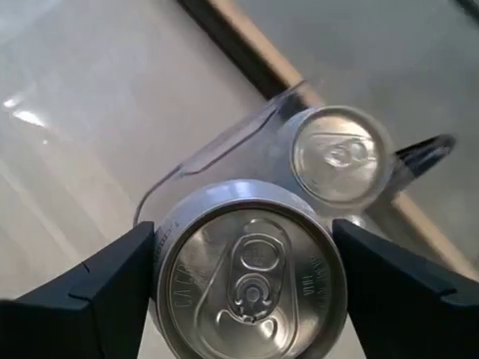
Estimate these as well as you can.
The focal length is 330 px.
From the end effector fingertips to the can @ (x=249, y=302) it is 1in.
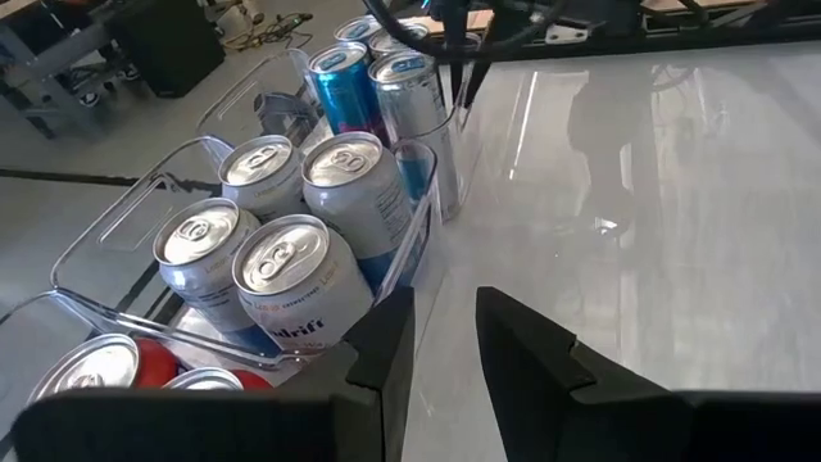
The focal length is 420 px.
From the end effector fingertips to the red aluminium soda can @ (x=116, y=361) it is 7in.
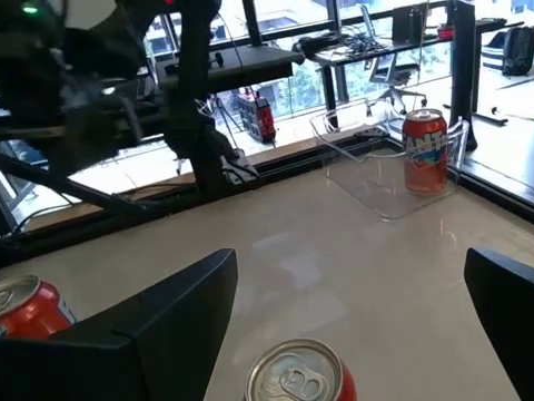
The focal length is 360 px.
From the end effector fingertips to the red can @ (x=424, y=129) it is 18in.
